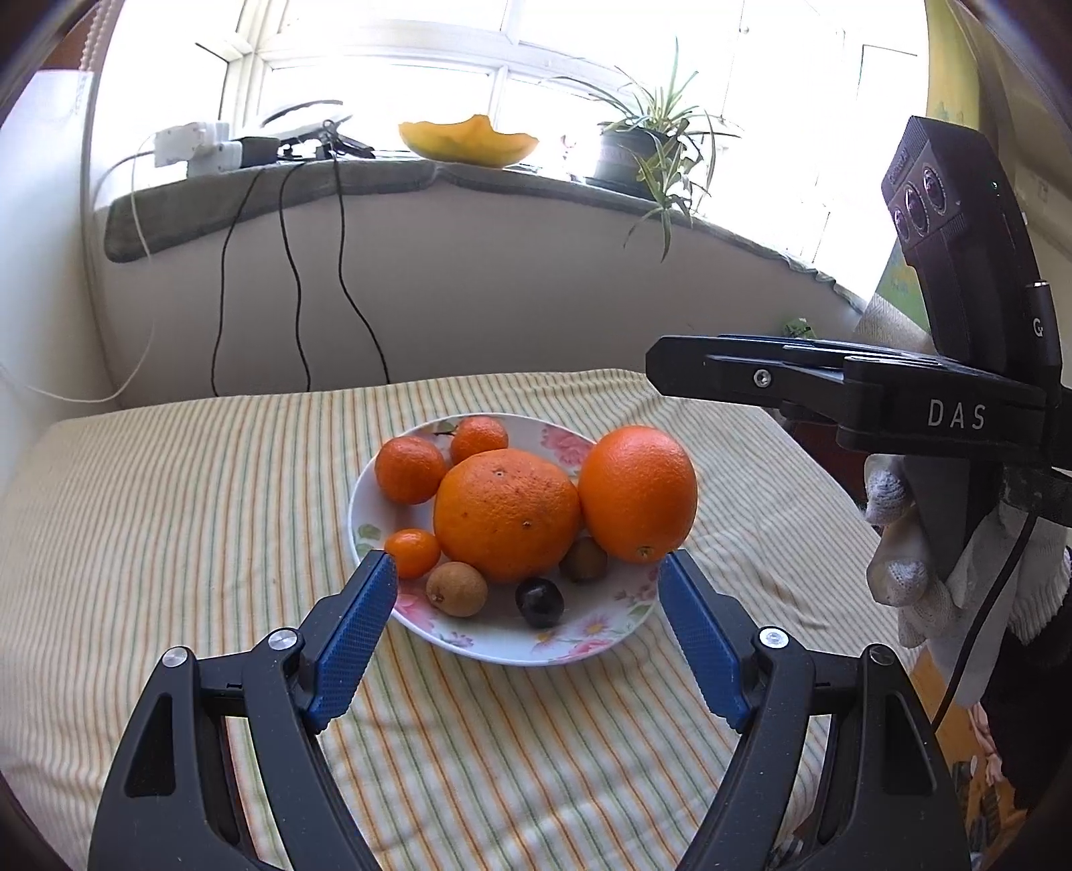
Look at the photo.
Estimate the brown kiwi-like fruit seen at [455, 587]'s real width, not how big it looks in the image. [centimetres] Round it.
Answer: 3 cm
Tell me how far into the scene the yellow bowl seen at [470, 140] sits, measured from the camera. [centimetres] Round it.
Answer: 36 cm
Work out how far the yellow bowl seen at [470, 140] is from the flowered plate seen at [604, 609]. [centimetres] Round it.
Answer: 46 cm
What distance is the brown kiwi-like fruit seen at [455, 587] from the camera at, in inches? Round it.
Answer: 7 in
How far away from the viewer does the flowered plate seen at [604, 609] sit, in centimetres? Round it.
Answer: 19 cm
